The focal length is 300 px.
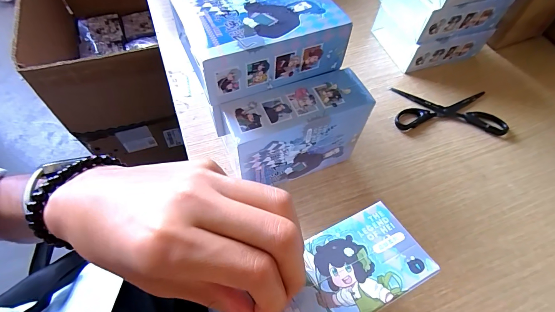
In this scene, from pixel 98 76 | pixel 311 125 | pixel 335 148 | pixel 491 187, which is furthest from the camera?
pixel 98 76

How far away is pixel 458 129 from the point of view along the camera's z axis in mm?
430

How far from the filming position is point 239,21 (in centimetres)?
26.8

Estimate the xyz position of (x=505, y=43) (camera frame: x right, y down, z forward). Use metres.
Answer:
(0.399, -0.195, 0.515)

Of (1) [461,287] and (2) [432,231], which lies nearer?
(1) [461,287]

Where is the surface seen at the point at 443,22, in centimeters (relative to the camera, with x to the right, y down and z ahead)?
(23.5, -19.0, 41.8)

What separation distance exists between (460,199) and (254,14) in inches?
12.94

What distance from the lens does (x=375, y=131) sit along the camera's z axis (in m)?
0.422

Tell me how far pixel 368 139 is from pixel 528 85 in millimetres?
305

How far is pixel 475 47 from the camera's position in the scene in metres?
0.488

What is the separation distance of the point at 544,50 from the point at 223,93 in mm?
594

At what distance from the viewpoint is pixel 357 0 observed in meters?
0.608

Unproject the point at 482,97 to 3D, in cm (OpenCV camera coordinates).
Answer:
(32.0, -9.2, 46.2)

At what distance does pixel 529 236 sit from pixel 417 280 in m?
0.280

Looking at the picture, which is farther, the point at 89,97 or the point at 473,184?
the point at 89,97

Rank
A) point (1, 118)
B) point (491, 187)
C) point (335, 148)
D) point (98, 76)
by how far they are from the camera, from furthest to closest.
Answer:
point (1, 118)
point (98, 76)
point (491, 187)
point (335, 148)

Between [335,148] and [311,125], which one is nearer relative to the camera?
[311,125]

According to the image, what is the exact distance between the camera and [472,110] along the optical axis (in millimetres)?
449

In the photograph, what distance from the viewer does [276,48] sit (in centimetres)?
26.2

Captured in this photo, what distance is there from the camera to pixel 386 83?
47.6cm

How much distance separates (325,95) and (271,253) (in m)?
0.202

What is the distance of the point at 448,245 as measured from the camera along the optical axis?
1.123 feet

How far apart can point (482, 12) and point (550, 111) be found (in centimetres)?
19.1
